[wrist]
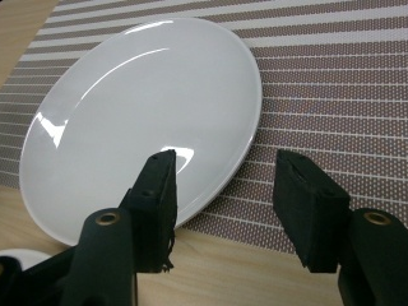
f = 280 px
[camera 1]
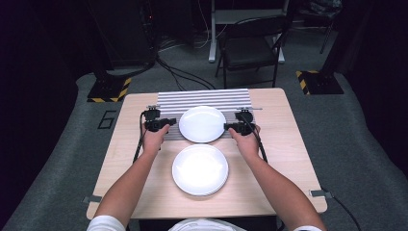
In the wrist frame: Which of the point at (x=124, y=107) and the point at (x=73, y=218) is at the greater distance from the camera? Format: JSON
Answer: {"estimate": "point at (x=124, y=107)"}
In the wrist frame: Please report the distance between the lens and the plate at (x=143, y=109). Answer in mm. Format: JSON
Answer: {"estimate_mm": 227}
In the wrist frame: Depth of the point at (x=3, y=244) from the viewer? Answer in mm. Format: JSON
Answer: {"estimate_mm": 215}
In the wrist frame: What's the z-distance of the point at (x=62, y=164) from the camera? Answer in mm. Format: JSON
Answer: {"estimate_mm": 224}
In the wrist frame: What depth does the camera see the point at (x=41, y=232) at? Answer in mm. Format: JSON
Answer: {"estimate_mm": 208}
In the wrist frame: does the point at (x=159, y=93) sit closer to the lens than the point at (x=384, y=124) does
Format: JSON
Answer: {"estimate": false}
